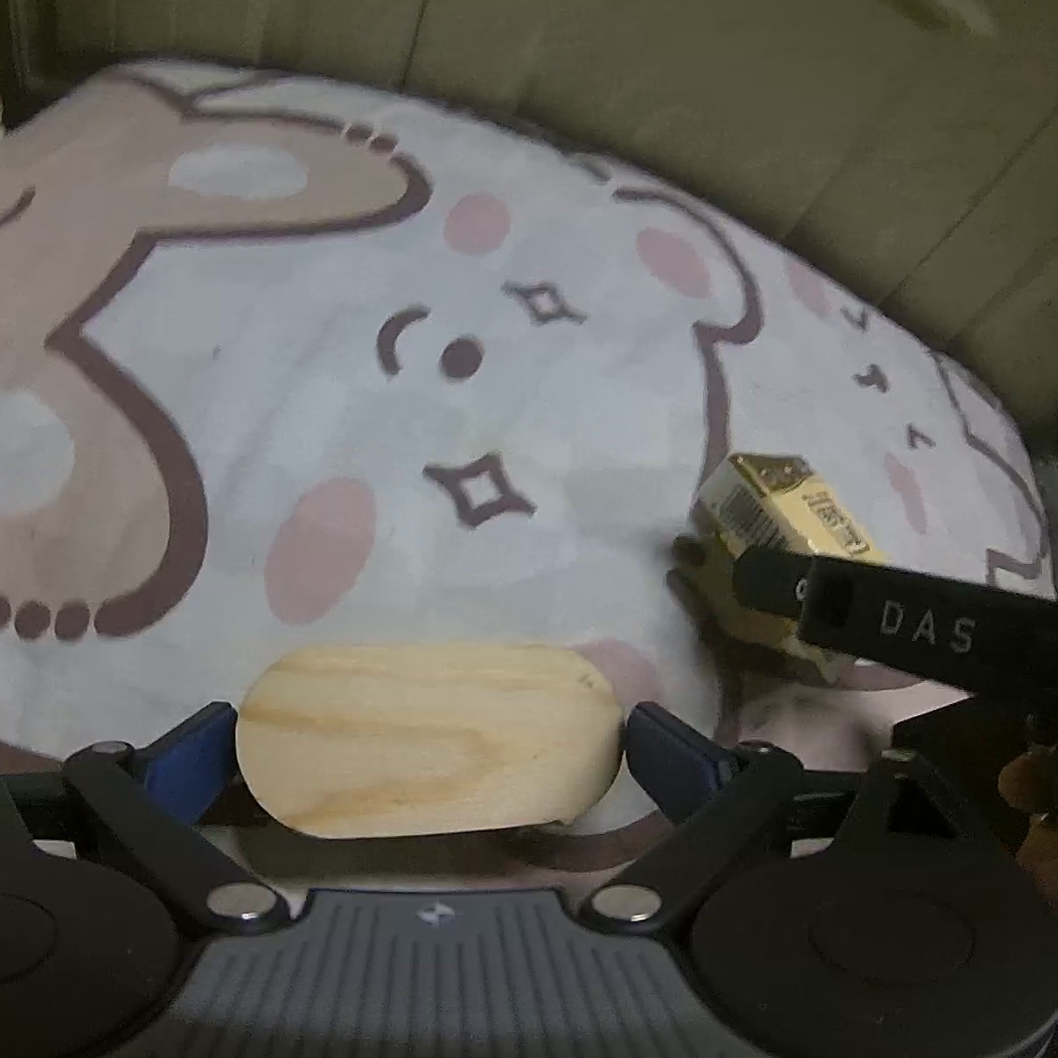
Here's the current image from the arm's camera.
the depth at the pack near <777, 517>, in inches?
It's about 7.0 in away.
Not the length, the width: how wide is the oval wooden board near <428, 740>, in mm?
I'd say 41 mm.
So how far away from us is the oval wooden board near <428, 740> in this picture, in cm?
That's 12.9 cm.
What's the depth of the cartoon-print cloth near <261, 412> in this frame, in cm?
Depth: 20.8 cm.
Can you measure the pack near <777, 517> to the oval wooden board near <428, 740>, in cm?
~12.7 cm
